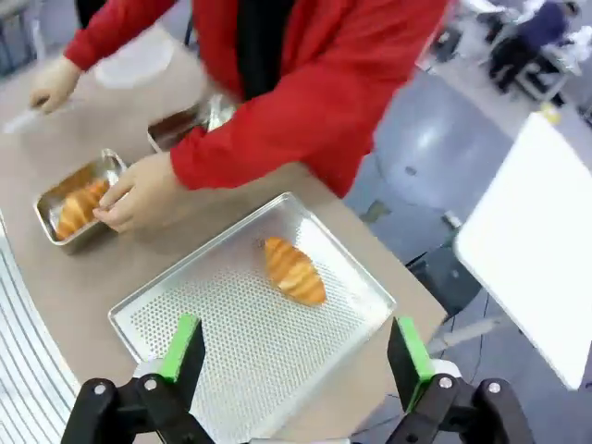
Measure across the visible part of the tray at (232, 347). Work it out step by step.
Actual size ~ 30.5 cm
Edge pixels: (192, 253), (319, 384)
Size in pixels = sqrt((319 - 192)**2 + (384 - 253)**2) = 182 px
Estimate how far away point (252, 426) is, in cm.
44.5
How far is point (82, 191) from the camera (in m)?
0.51
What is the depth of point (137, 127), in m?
0.65
